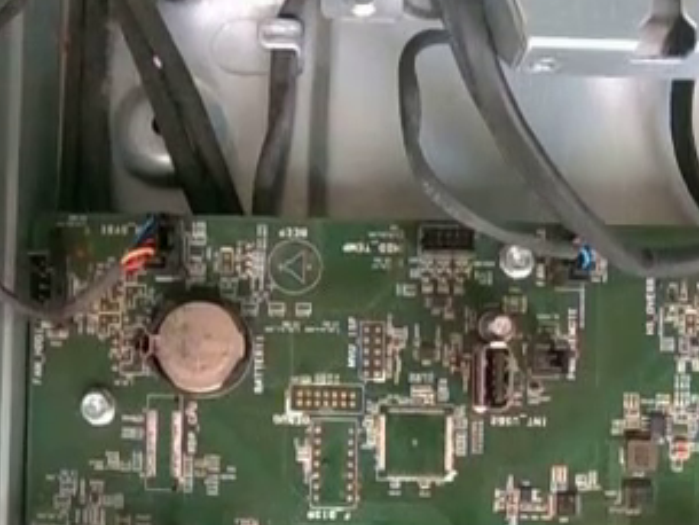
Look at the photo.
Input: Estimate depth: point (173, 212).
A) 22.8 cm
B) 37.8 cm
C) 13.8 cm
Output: A) 22.8 cm
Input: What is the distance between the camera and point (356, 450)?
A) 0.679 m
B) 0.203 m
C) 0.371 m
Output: B) 0.203 m
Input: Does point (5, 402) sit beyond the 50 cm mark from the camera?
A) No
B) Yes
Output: A) No
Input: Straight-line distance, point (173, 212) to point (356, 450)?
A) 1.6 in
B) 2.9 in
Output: B) 2.9 in
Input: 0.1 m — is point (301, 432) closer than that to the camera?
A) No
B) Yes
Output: A) No
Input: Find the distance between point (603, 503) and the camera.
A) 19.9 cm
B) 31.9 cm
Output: A) 19.9 cm
